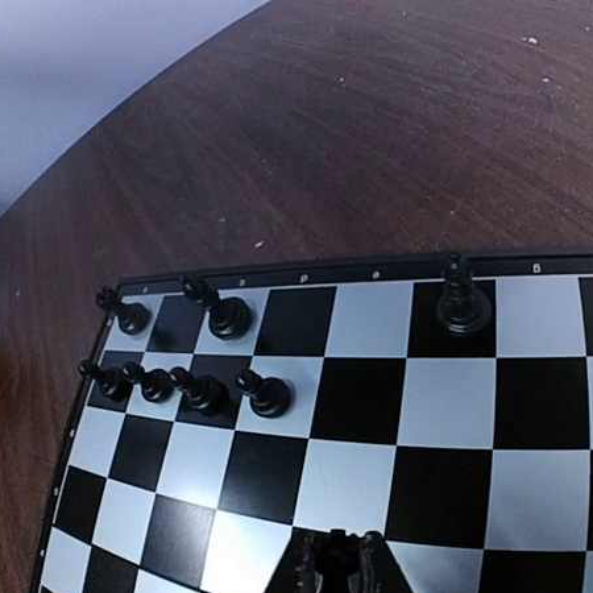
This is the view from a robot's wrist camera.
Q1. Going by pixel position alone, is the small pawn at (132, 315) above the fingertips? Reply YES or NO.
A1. YES.

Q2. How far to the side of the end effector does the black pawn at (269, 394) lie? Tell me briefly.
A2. Looks like 24 mm to the left.

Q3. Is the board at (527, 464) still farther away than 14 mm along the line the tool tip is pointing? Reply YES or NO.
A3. YES

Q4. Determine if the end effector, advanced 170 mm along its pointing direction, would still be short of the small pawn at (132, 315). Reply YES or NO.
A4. NO

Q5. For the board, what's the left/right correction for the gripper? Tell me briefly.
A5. 59 mm to the right or so.

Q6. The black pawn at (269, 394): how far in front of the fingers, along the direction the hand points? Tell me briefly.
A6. It's 71 mm.

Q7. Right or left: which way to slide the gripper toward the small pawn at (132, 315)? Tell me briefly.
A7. Hmm, left.

